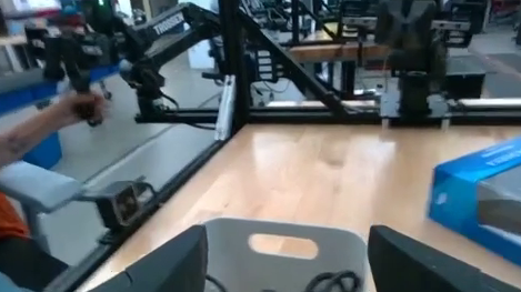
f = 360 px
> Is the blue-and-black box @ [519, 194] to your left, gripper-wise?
no
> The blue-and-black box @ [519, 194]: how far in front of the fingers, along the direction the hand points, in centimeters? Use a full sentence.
The approach depth from the fingertips to the blue-and-black box @ [519, 194] is about 21.3 cm.
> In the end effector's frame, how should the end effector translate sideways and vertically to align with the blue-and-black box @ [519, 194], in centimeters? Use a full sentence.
It's 23.5 cm to the right and 6.7 cm down in the gripper's frame.
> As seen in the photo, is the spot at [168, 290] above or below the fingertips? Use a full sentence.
In the photo, the spot at [168, 290] is below the fingertips.
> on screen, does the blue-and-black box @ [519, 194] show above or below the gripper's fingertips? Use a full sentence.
In the picture, the blue-and-black box @ [519, 194] is above the gripper's fingertips.
